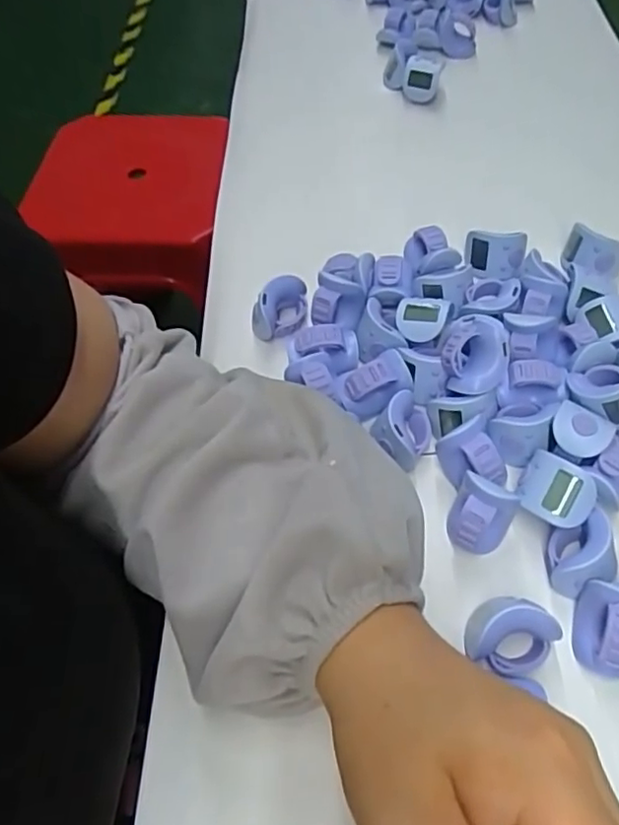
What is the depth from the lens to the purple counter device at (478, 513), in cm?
29.6
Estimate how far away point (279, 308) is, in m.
0.363
